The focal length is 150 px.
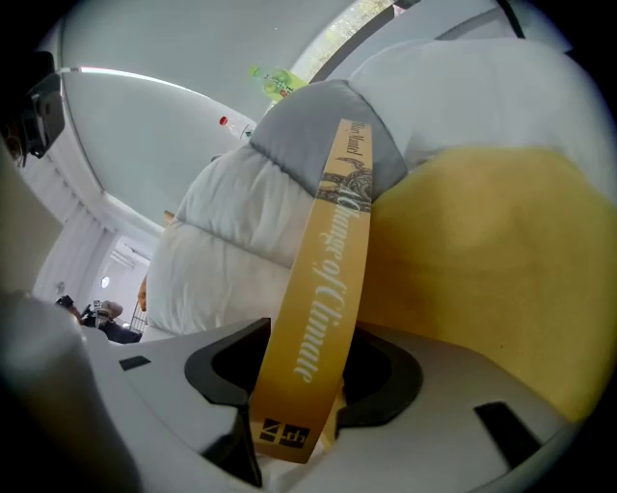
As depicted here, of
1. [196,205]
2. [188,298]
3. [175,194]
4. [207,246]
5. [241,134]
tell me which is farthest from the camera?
[175,194]

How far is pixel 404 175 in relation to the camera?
0.190 meters

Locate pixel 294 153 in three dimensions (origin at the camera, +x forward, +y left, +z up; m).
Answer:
(0.230, 0.022, 0.163)

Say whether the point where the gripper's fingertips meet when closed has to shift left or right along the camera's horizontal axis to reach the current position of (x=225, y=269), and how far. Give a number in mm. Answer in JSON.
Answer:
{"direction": "left", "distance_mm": 121}

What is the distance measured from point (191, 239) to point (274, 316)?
0.208 m

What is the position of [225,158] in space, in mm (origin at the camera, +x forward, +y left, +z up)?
(256, 172, 185)

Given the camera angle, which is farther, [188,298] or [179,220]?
[179,220]

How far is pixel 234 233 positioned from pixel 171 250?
0.137m

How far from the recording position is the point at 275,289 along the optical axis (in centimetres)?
21.9

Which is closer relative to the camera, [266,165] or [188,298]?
[188,298]

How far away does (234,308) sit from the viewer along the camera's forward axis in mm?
188

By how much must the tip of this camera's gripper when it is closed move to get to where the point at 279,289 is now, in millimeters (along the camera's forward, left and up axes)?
(114, 37, -14)

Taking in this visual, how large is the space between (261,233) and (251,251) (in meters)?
0.039

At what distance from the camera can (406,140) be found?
16.2 cm

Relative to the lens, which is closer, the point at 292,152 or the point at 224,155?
the point at 292,152

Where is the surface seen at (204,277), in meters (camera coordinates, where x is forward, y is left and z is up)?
(0.195, 0.157, -0.048)

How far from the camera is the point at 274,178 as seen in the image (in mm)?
236

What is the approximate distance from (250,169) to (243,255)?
15.6cm

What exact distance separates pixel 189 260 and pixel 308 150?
27.2 centimetres

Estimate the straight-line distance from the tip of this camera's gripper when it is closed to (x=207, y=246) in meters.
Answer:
0.211

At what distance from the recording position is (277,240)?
0.232m

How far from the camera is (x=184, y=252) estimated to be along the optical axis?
21.3 cm

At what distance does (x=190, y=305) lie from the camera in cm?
17.6

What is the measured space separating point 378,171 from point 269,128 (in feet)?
0.746

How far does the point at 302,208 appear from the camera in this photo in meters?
0.237

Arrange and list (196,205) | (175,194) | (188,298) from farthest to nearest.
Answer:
(175,194) → (196,205) → (188,298)

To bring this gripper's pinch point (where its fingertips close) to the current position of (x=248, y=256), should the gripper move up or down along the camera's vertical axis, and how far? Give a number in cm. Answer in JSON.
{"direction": "up", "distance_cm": 3.6}
